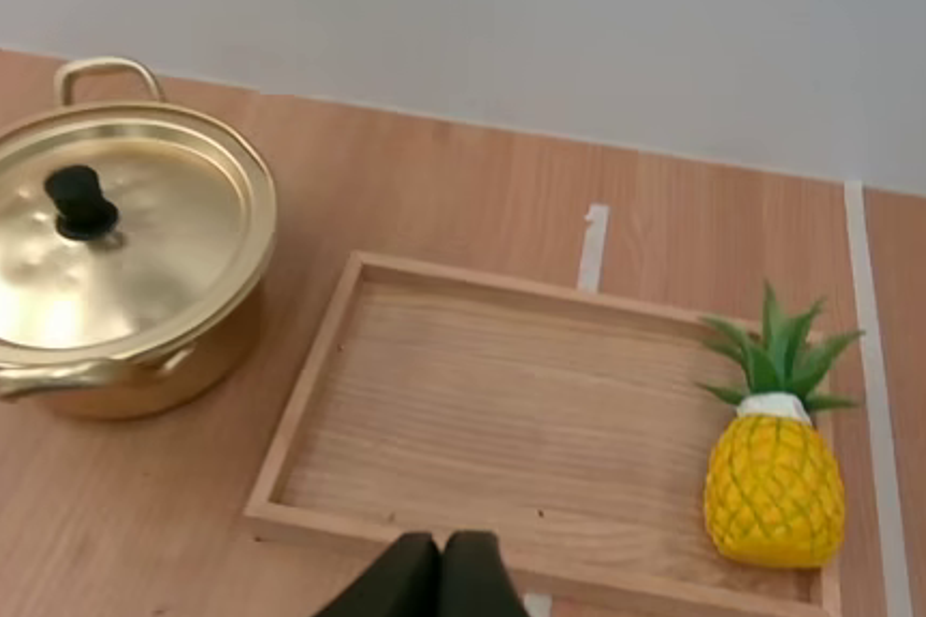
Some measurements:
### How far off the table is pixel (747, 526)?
Roughly 5.3 cm.

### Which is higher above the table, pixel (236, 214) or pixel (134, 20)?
Pixel (236, 214).

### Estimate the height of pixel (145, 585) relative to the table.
Roughly 0.0 cm.

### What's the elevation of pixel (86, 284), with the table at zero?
Roughly 7.4 cm.

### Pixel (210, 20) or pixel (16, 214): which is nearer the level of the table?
Pixel (210, 20).

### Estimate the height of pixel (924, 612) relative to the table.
Roughly 0.0 cm.

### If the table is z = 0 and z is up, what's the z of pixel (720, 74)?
Roughly 6.7 cm.

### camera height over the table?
Roughly 37.0 cm.

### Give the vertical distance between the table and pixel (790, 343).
Roughly 6.4 cm.

